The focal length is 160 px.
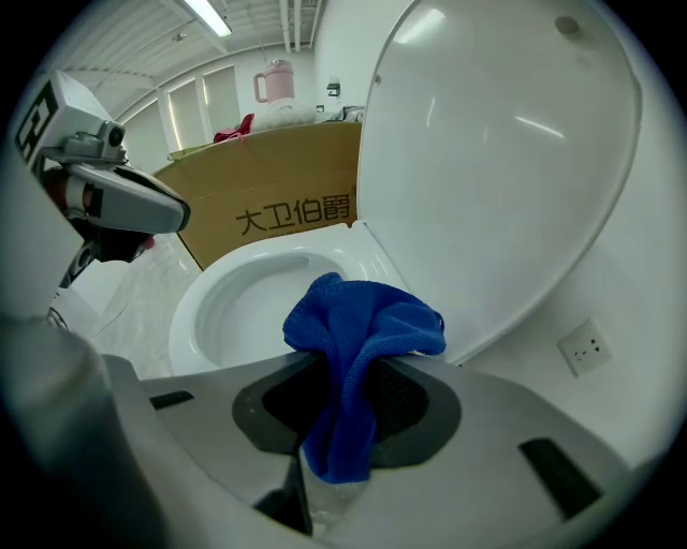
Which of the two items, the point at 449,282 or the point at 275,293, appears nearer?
the point at 449,282

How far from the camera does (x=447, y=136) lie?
109 millimetres

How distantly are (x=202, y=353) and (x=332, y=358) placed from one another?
29.1 cm

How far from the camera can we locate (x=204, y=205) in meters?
0.366

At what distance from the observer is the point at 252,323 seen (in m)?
0.341

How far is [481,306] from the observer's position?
108 millimetres

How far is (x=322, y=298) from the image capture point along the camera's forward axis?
110mm

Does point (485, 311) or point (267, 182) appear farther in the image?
point (267, 182)

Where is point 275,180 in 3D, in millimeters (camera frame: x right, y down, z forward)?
(-186, -241, 386)

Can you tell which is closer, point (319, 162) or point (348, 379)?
point (348, 379)

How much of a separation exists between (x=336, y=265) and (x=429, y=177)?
22.5cm

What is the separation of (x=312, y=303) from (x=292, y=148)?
415 mm

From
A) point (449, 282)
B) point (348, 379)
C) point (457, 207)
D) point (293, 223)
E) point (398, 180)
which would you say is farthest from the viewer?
point (293, 223)

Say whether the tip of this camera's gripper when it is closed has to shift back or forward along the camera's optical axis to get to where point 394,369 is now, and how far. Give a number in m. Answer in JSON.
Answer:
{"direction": "back", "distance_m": 0.033}

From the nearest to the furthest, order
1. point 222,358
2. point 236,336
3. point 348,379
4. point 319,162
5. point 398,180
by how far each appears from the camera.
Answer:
point 348,379 → point 398,180 → point 222,358 → point 236,336 → point 319,162

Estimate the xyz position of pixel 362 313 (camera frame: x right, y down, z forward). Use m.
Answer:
(0.012, 0.030, 0.107)

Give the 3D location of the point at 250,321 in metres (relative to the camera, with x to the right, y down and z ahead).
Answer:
(-0.222, 0.122, 0.343)

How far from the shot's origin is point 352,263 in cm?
30.1

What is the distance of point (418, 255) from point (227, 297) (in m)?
0.408

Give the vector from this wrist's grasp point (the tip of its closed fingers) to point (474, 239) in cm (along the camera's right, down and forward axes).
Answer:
(11.3, -7.7, 0.3)

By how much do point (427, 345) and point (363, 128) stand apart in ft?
1.233

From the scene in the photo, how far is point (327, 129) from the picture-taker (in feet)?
1.071

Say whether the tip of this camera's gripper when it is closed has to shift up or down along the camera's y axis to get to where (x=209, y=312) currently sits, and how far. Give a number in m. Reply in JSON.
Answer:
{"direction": "down", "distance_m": 0.039}

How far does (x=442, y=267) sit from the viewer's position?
0.499ft

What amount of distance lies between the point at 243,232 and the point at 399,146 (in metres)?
0.482

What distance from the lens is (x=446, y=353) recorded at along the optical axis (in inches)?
6.06

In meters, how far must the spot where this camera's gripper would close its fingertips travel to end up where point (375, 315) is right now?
0.035
